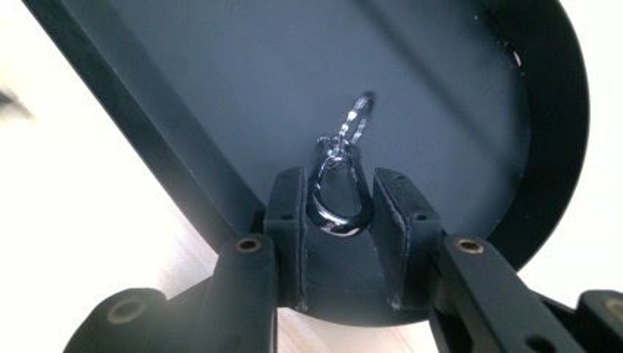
* **the shiny metal clasp near (338, 200) distance to camera:** 127 millimetres
* **the black oval tray near (222, 75) distance to camera:** 143 millimetres
* **the surface at (296, 96) distance to camera:** 143 millimetres
* **the surface at (373, 166) distance to camera:** 143 millimetres
